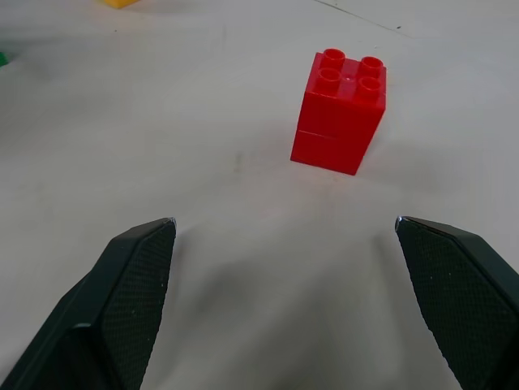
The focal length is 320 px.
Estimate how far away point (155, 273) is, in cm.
8.1
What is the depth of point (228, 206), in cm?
13.0
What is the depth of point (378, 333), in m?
0.100
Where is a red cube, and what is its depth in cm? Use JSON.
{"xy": [343, 109], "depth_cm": 12.2}
